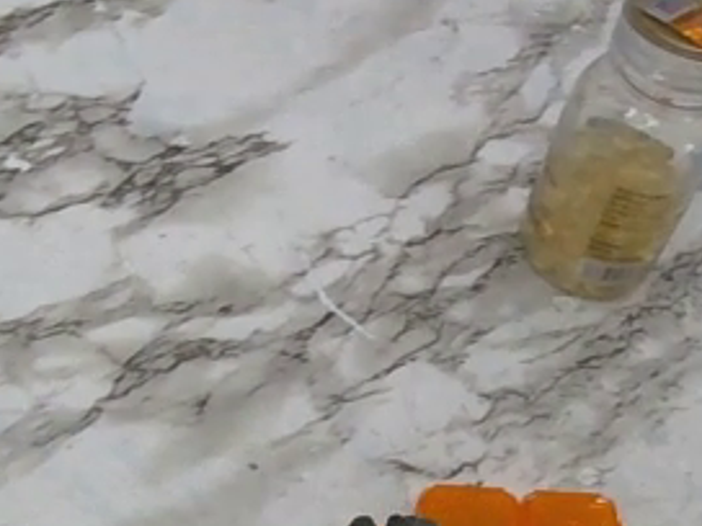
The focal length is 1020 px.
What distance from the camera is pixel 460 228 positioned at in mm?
362

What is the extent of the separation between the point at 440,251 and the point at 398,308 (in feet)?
0.099

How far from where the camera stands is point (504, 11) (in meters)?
0.443

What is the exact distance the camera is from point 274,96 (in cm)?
39.1

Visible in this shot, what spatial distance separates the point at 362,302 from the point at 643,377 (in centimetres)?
9.7

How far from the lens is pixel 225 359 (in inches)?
12.38

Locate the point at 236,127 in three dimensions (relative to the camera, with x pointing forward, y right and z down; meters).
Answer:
(0.378, -0.040, -0.047)

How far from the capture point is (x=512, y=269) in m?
0.353

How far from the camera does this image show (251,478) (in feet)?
0.951

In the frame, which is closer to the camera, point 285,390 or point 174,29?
point 285,390

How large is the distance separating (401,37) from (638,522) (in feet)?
0.726

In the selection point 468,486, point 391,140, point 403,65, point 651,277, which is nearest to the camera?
point 468,486

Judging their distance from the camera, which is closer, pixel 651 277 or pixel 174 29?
pixel 651 277

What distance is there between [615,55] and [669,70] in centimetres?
1.9

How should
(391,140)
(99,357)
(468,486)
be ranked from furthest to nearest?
(391,140), (99,357), (468,486)

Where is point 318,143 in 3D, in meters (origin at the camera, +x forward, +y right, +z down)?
(0.379, -0.011, -0.042)

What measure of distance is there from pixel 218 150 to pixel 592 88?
135 millimetres

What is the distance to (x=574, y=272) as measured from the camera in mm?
341

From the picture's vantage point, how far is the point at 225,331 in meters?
0.321

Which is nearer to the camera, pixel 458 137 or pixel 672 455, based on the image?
pixel 672 455

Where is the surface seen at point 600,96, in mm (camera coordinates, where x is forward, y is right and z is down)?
(303, 74, -48)

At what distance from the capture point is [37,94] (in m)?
0.376

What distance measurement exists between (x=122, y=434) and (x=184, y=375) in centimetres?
2.7
